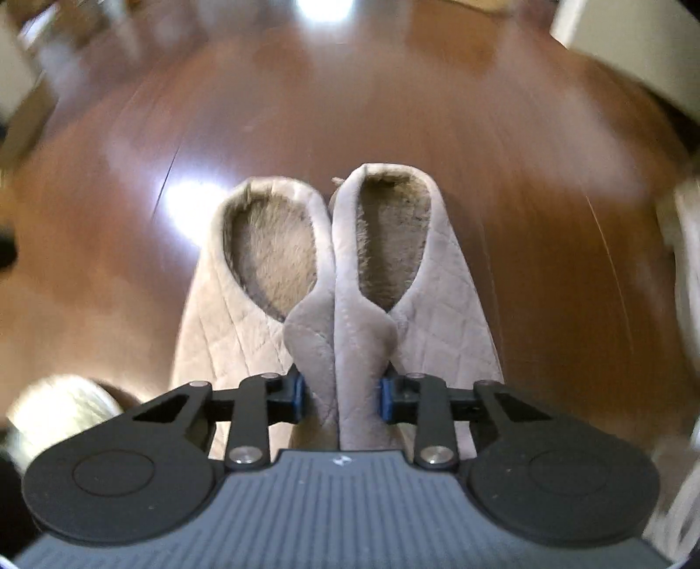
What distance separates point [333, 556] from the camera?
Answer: 35 mm.
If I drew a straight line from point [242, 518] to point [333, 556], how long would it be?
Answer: 16 mm.
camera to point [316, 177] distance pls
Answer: 270 mm.
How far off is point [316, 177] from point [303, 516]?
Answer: 265 mm.
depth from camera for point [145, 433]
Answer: 56 mm.
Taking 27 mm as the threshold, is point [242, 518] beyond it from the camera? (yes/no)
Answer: Yes.
